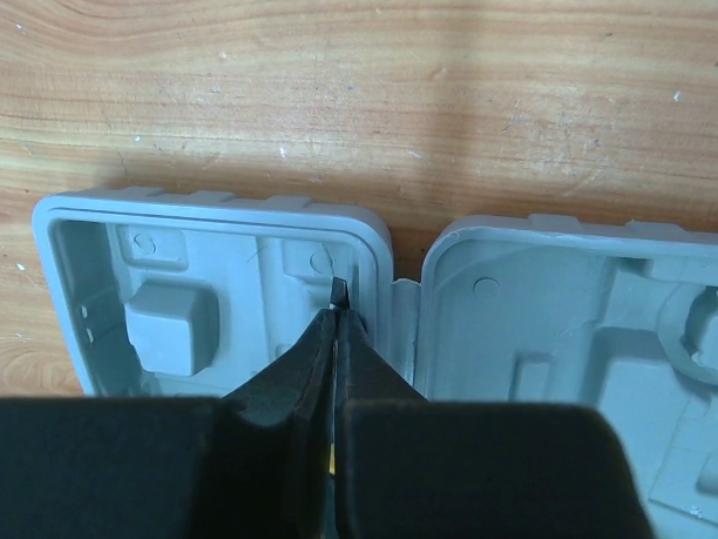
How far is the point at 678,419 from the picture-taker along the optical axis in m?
0.14

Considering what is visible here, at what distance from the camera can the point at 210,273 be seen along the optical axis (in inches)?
6.46

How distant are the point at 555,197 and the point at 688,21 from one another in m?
0.05

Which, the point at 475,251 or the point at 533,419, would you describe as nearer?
the point at 533,419

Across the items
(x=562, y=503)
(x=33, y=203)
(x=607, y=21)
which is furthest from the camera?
(x=33, y=203)

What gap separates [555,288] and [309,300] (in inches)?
3.15

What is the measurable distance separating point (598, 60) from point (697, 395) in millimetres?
100

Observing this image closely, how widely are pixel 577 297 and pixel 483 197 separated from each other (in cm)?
4.1

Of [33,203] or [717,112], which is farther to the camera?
[33,203]

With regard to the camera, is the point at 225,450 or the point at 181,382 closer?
the point at 225,450

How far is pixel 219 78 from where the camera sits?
138mm

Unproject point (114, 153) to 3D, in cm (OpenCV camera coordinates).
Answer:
(-8.5, -4.1, 15.7)

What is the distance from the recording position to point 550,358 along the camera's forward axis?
0.483 feet

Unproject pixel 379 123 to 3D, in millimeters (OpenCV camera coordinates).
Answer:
(6, -43, 135)

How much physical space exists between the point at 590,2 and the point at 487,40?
0.083 feet

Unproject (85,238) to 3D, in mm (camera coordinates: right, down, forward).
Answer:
(-97, -11, 159)

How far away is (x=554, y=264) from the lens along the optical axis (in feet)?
0.44

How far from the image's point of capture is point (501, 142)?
13.0cm

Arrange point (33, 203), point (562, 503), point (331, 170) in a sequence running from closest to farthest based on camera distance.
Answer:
point (562, 503), point (331, 170), point (33, 203)

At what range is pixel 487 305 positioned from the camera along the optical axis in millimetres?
143

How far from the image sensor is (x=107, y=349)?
0.585ft

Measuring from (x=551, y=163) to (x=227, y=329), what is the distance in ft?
0.42

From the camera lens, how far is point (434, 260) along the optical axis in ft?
0.43
